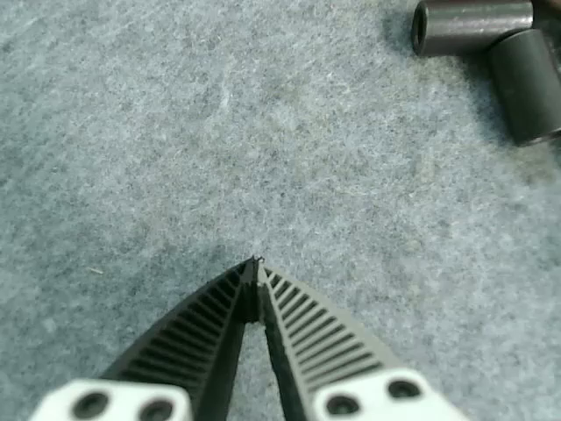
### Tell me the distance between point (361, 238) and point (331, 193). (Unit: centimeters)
The distance is about 1.9 centimeters.

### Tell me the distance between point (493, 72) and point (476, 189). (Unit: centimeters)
The distance is about 4.1 centimeters.

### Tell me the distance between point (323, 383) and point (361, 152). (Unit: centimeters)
The distance is about 8.8 centimeters.

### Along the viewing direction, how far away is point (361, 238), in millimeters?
I'd say 139 millimeters.

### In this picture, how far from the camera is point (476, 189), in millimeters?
I'd say 138 millimeters.

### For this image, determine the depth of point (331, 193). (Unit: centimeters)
About 14.2 centimeters.

